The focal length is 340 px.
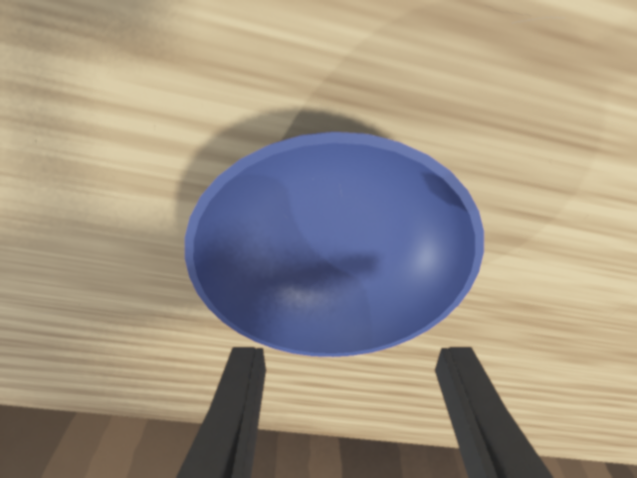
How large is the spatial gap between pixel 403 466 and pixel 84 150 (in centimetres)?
63.7

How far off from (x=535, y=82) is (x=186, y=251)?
129 millimetres

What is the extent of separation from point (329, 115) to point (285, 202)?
0.122 ft

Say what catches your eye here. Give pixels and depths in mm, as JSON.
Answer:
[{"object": "bowl", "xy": [333, 244], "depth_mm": 148}]

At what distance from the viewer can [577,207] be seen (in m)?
0.141

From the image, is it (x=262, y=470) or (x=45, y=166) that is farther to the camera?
(x=262, y=470)

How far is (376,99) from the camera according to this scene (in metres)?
0.114

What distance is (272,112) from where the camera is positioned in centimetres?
11.7

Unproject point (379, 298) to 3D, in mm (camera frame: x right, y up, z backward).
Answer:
(28, -28, -159)

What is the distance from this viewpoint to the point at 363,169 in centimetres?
12.4

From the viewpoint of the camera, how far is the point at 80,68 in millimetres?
108

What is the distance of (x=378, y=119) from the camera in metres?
0.118

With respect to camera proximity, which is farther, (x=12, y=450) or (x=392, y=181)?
(x=12, y=450)

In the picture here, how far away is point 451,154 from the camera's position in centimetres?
12.7

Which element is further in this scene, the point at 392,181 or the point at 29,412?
the point at 29,412

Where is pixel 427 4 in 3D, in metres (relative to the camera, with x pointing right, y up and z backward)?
(0.031, 0.067, -0.098)

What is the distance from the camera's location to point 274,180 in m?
0.125

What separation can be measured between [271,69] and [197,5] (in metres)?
0.026
